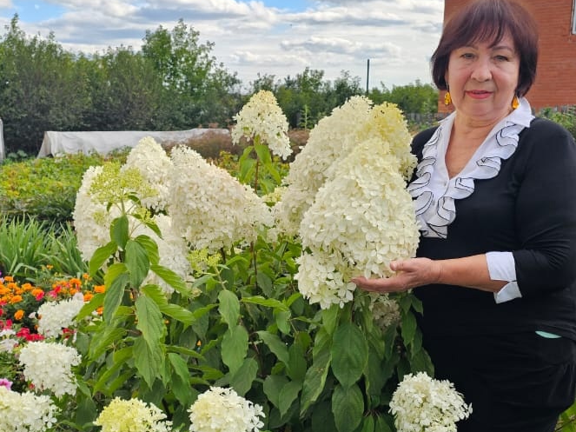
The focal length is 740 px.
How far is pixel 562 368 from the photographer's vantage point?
2.13 m

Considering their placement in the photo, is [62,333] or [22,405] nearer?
[22,405]

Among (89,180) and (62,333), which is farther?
(62,333)

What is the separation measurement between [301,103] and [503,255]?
25639mm

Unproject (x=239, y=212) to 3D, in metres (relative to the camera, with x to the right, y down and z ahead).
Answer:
(-0.15, -0.01, 2.18)

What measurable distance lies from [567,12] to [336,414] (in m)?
21.0

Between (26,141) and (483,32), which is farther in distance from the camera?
(26,141)

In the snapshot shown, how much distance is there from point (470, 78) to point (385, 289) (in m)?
0.70

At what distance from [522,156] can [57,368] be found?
1.53m

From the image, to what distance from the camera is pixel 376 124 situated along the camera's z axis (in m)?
2.23

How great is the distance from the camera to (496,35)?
7.12ft

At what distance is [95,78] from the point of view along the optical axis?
96.7ft

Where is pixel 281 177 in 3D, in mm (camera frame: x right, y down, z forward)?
(-31, -150, 2959)

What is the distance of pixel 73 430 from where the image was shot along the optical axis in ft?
7.75

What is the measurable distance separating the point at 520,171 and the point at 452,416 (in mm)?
706

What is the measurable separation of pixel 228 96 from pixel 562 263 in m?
32.3

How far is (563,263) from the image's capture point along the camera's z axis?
1.99 meters

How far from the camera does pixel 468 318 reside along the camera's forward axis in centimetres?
216

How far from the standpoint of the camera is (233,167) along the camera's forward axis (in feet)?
36.4

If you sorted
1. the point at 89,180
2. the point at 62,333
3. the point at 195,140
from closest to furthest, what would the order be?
the point at 89,180, the point at 62,333, the point at 195,140

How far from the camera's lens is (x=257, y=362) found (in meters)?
2.23

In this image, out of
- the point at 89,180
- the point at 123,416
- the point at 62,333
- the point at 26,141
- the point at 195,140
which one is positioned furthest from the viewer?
the point at 26,141

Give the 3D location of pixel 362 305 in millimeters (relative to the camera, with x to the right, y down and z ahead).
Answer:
(209, 254, 2099)
